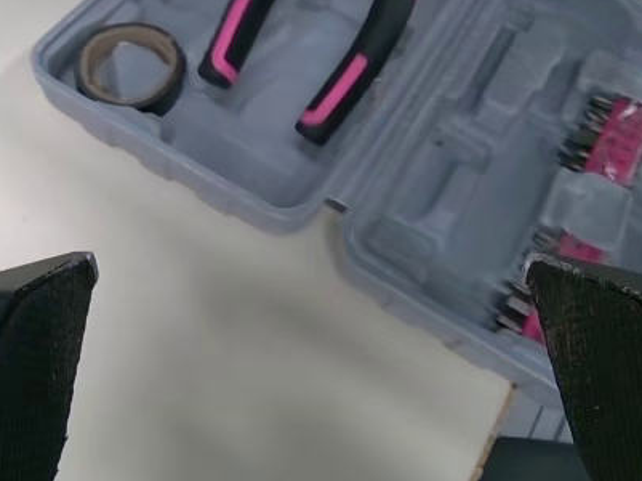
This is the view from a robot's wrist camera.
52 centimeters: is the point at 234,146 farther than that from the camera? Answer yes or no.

No

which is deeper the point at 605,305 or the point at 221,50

The point at 221,50

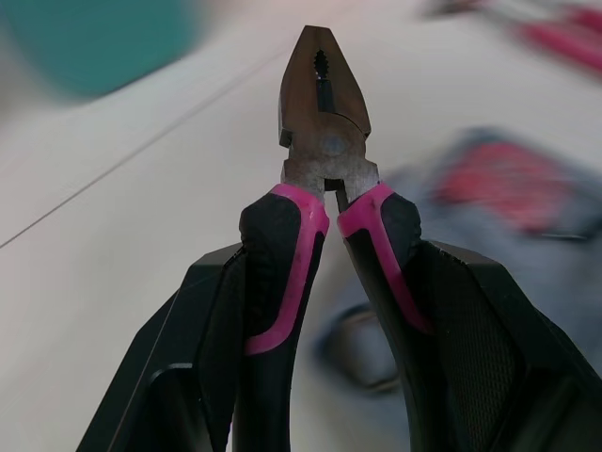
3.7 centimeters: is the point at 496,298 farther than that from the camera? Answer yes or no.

Yes

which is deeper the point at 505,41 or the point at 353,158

The point at 505,41

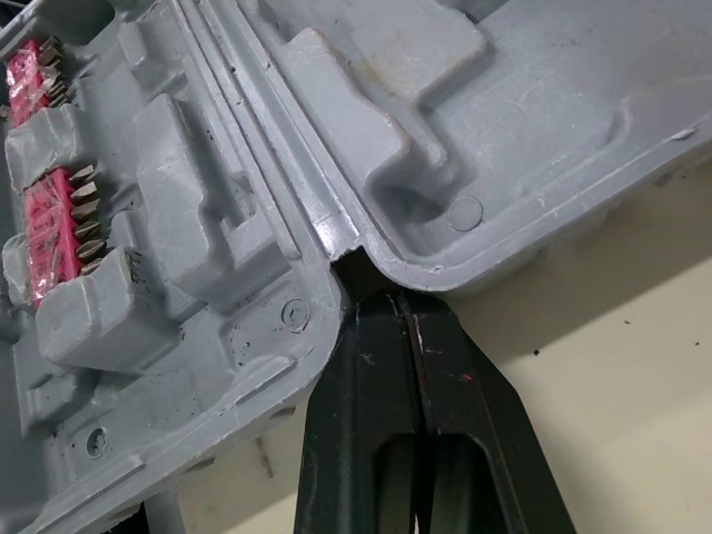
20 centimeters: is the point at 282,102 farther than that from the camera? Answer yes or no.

No

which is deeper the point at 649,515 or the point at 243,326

The point at 243,326

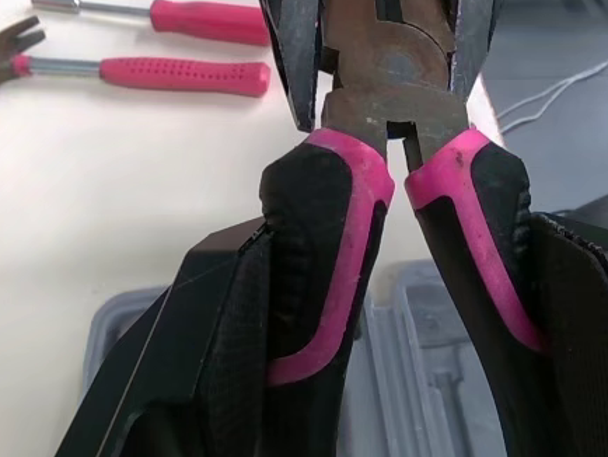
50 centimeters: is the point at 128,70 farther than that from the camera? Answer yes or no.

No

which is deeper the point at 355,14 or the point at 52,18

The point at 52,18

